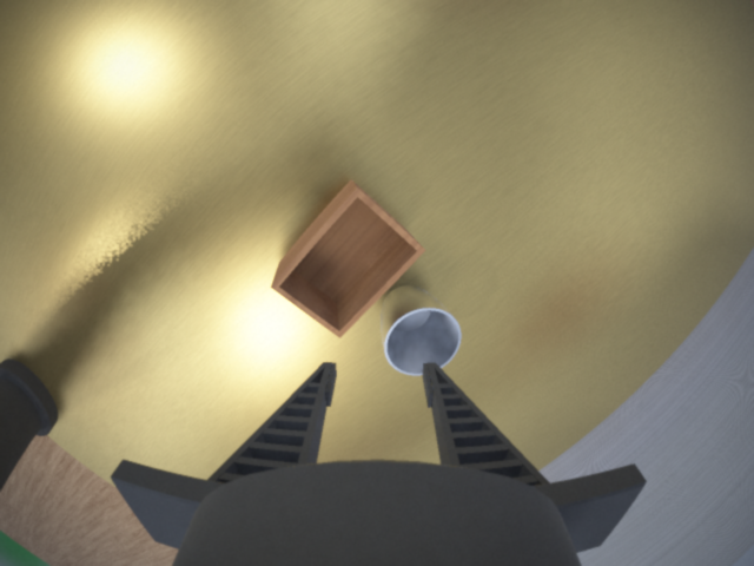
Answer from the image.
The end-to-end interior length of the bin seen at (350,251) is 6.3cm.
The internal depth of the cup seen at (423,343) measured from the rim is 4.4cm.
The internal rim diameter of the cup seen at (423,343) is 4.4cm.
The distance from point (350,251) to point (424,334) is 7.8cm.
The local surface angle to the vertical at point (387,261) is 0°.
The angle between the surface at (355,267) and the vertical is 90°.
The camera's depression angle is 66°.
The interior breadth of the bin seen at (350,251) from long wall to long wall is 4.3cm.
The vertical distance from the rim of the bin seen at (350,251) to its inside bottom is 3.8cm.
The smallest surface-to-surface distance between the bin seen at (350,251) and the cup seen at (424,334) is 1.5cm.
